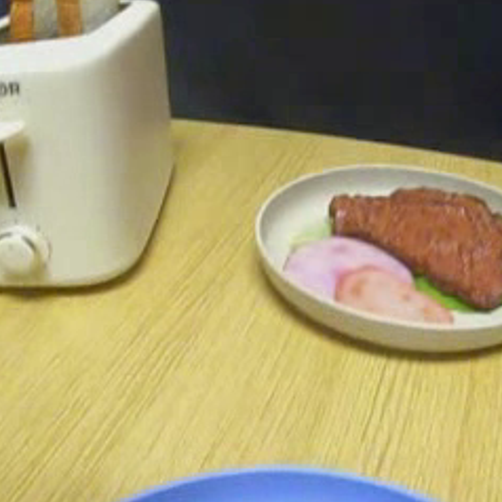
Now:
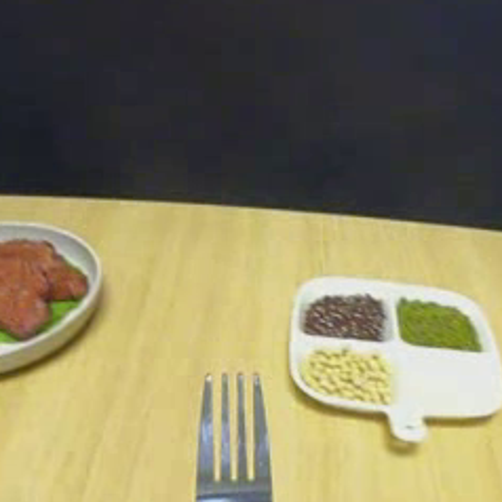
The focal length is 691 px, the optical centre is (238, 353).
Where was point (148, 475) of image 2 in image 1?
out of view
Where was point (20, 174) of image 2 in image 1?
[371, 124]
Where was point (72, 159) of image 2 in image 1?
[440, 114]
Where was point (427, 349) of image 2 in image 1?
out of view
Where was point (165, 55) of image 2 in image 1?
out of view
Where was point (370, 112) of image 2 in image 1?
out of view
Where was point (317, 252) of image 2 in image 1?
out of view
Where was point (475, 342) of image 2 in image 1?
out of view
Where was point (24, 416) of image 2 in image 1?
out of view
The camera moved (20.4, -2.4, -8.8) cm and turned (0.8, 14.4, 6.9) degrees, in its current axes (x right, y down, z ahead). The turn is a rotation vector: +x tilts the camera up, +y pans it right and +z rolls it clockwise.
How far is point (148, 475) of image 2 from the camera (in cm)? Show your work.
In image 1: out of view, so can't triangulate
Estimated depth ≈ 40.9 cm
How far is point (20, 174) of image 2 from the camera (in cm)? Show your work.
In image 1: (371, 124)
Lens distortion: too large to triangulate
Estimated depth ≈ 81.4 cm
